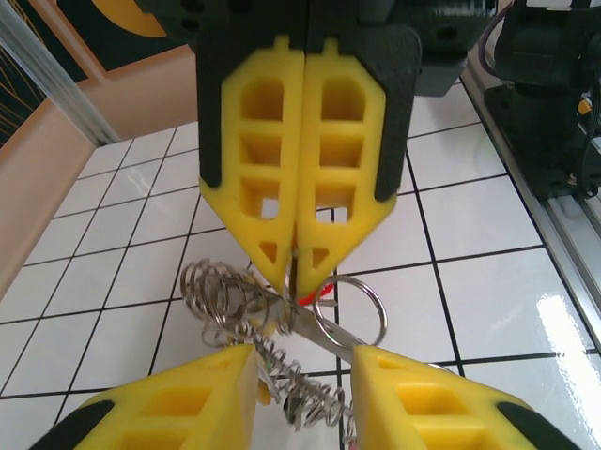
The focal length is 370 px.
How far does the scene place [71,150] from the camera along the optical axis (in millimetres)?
765

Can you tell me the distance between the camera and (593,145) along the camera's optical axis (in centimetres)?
38.7

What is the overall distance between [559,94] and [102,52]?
29.27 inches

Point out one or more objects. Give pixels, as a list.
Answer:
- flat metal blade (309, 324)

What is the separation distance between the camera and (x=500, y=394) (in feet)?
0.219

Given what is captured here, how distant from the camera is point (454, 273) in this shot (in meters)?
0.352

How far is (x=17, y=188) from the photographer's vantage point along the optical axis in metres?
0.637

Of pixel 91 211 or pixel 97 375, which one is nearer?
pixel 97 375

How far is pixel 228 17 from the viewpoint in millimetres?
87

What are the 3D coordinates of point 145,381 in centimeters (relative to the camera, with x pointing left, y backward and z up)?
(3.0, -7.2, -3.0)

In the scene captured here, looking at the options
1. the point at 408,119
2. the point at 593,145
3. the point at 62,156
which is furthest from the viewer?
the point at 62,156

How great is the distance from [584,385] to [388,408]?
0.958 ft

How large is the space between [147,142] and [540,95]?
63.6 centimetres

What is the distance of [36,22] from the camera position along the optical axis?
662mm

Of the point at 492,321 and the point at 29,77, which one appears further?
the point at 29,77

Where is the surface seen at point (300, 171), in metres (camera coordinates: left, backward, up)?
(-0.001, -0.092, 0.014)

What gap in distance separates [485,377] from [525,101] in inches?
11.15

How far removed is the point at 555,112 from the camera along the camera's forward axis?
37.7cm
